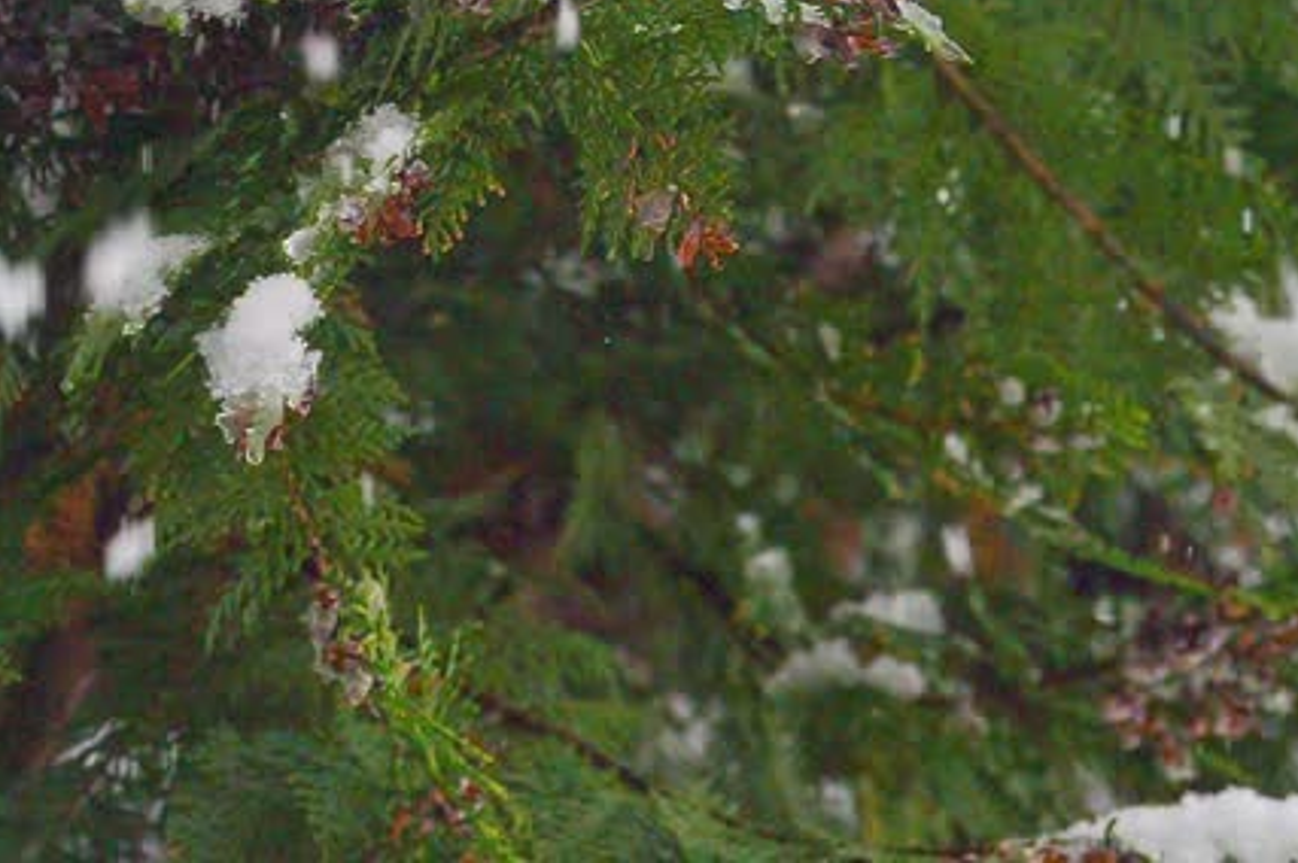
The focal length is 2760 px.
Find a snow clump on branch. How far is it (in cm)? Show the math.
Position in the image: (262, 360)
Edge pixels: (247, 460), (281, 275)
Size in the image = sqrt((281 - 247)^2 + (460 - 275)^2) = 188 px
True size: about 3.9 cm
Depth = focal length * true size / size in the image = 2760 * 3.9 / 188 = 57.3 cm
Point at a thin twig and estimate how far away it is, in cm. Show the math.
Position in the image: (1101, 232)
Edge pixels: (934, 59), (1281, 402)
Size in the image = sqrt((1281 - 934)^2 + (402 - 59)^2) = 488 px
True size: about 14.2 cm
Depth = focal length * true size / size in the image = 2760 * 14.2 / 488 = 80.3 cm
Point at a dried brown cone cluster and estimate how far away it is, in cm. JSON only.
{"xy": [110, 50], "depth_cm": 62.0}
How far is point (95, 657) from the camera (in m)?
0.788
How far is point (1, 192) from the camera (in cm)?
65.7
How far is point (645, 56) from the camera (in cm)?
57.4
